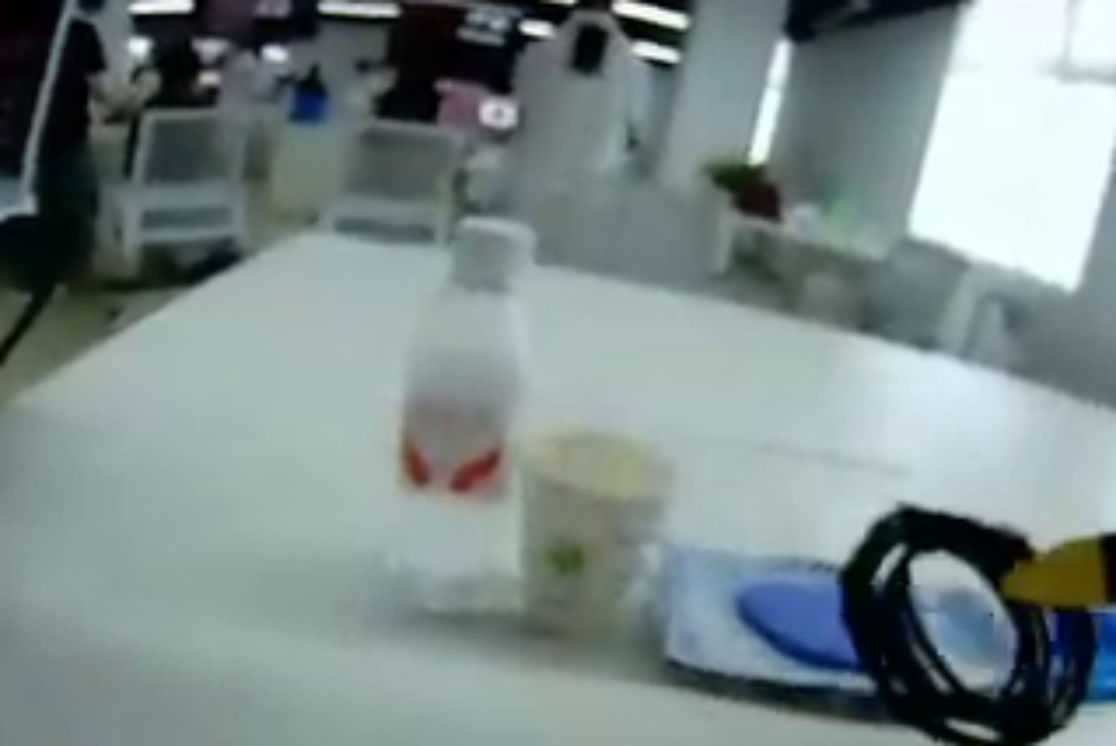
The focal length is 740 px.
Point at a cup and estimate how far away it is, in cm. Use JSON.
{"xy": [596, 488], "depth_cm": 33.7}
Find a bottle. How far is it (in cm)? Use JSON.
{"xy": [456, 558], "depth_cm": 33.6}
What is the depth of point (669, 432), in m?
0.612
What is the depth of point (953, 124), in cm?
377.3
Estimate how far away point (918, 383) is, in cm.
99.3
